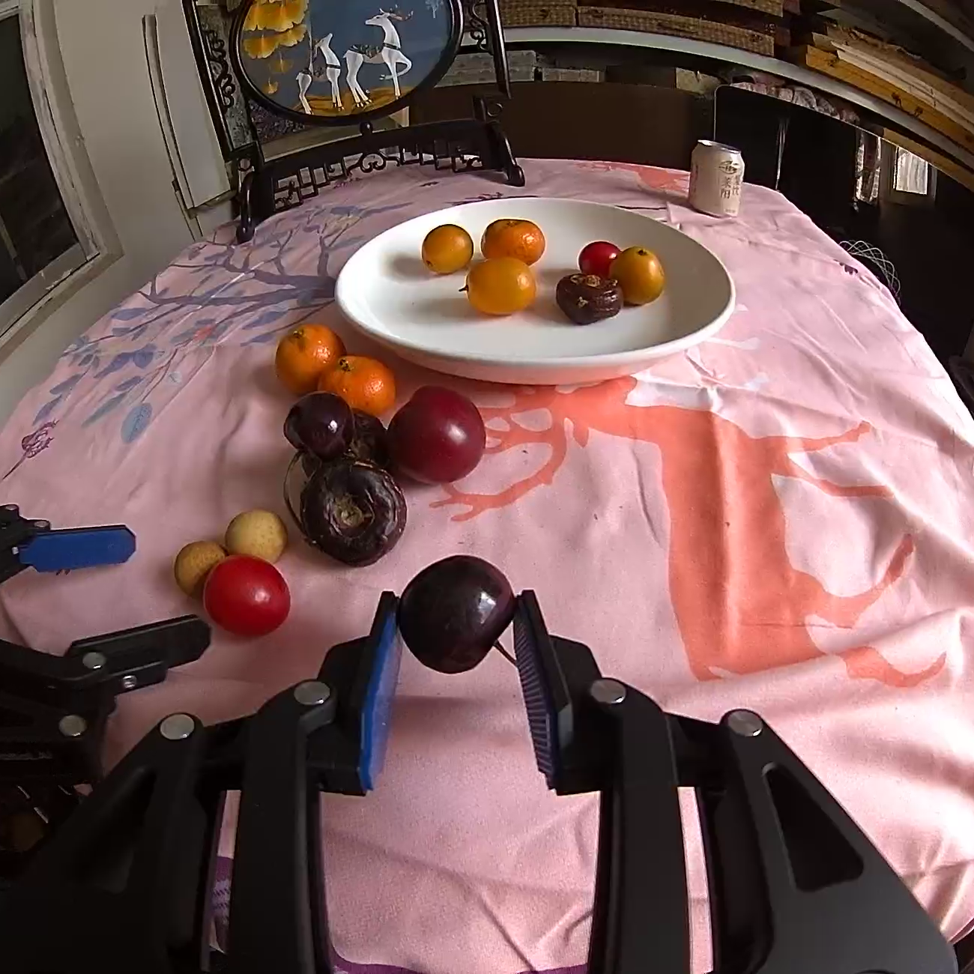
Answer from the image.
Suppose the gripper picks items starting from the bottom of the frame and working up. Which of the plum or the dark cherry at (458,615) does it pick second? the plum
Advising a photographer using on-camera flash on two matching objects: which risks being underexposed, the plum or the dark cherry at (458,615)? the plum
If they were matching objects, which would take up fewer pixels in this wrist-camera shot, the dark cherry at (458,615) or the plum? the plum
